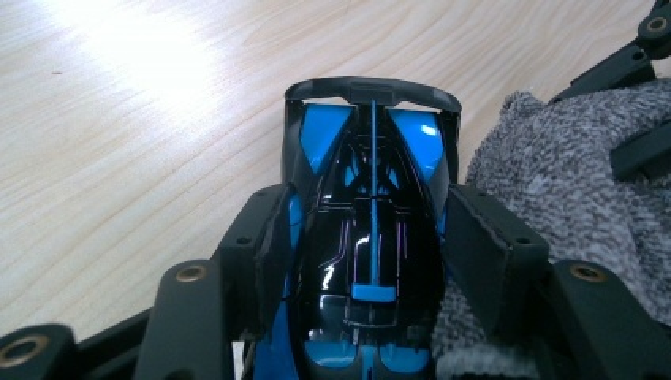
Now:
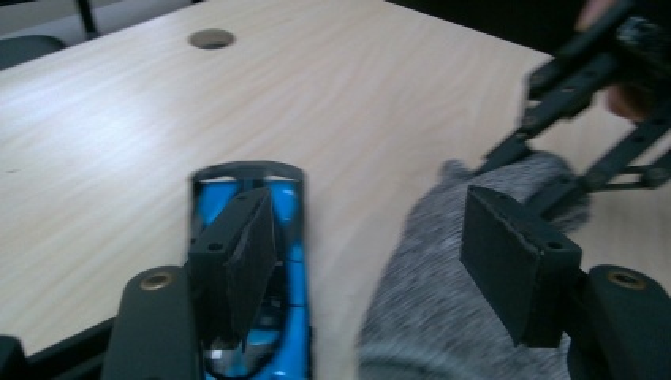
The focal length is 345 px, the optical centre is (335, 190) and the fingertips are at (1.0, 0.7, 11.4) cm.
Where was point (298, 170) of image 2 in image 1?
[446, 95]
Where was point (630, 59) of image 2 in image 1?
out of view
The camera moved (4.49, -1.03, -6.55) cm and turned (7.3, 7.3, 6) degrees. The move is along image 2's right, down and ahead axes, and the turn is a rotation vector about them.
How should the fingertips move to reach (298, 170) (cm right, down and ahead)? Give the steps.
Match in image 1: (446, 95)
Lens distortion: small
Corrected for the turn = (446, 95) rotated by (-7.3, -7.3, -6) degrees = (389, 135)
Parallax in x = 389 - 298 = 91 px
Pixels from centre = 389 - 335 = 54 px
Depth = (focal length · move right - pixels from centre · move ahead) / parallax = (345 · 4.49 - 54 · (-6.55)) / 91 = (1549.05 - (-353.7)) / 91 = 1902.75 / 91 = 20.9 cm
Right of the camera = (x - centre x) · depth / focal length = (298 - 335) · 20.9 / 345 = -2.2 cm
Down from the camera = (y - centre y) · depth / focal length = (170 - 190) · 20.9 / 345 = -1.2 cm
Offset = (right, down, depth) - fingertips = (-2.2, -1.2, 20.9) - (1.0, 0.7, 11.4) = (-3.2, -1.9, 9.5) cm
Between the fingers? no
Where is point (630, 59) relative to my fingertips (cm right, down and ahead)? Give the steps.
Match in image 1: out of view, so can't triangulate
Depth by eye ≈ 16.7 cm
Right of the camera = (x - centre x) · depth / focal length = (630 - 335) · 16.7 / 345 = 14.3 cm
Down from the camera = (y - centre y) · depth / focal length = (59 - 190) · 16.7 / 345 = -6.3 cm
Offset = (right, down, depth) - fingertips = (14.3, -6.3, 16.7) - (1.0, 0.7, 11.4) = (13.3, -7.0, 5.3) cm
Between the fingers? no
